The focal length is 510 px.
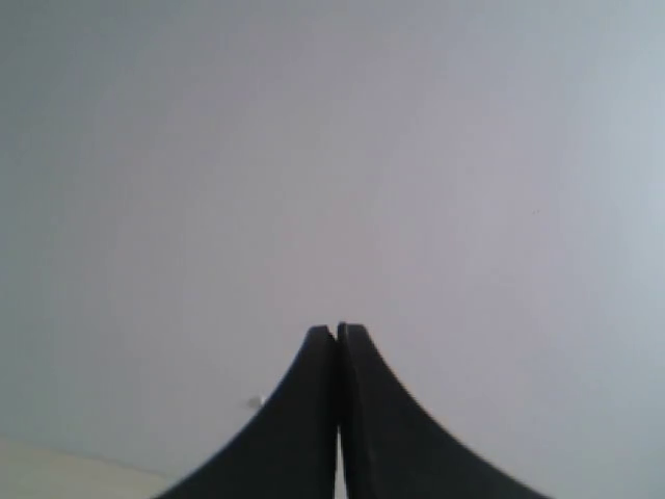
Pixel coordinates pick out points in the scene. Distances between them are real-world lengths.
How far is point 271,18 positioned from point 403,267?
1.208 ft

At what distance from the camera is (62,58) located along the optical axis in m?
0.60

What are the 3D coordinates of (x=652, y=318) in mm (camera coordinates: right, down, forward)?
(493, 141, 792)

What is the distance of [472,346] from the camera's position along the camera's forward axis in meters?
0.74

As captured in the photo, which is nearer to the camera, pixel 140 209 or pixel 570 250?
pixel 140 209

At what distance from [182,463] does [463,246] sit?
47.2 cm

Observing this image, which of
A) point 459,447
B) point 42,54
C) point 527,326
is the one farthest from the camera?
point 527,326

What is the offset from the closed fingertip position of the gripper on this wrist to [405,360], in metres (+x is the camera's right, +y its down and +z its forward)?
(0.104, 0.155, 0.597)

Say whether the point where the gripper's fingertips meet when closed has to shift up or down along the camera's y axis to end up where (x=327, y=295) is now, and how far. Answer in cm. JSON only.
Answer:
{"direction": "down", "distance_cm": 6.1}

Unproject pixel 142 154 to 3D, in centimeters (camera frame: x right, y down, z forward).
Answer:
(-22.9, -8.8, 62.7)

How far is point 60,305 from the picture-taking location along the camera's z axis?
621mm

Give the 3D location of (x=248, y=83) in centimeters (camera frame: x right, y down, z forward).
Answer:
(-10.3, -18.0, 64.6)

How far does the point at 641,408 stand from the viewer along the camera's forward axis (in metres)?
0.80

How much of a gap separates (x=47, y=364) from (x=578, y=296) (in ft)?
2.37

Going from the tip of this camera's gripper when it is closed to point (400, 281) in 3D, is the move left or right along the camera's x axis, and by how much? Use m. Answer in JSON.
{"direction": "right", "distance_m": 0.095}

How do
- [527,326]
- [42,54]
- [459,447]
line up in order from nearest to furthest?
[459,447] → [42,54] → [527,326]

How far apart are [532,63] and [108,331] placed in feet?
2.17

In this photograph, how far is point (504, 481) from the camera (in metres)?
0.06

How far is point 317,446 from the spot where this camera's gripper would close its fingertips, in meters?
0.05

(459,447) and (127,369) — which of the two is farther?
(127,369)

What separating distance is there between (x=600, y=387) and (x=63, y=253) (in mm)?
777

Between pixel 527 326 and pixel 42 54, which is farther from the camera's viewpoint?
pixel 527 326

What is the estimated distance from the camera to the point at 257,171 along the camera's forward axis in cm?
65.6

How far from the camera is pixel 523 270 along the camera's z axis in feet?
2.44

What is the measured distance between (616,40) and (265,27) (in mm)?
501

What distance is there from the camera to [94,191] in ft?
2.03

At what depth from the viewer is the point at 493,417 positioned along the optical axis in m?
0.75
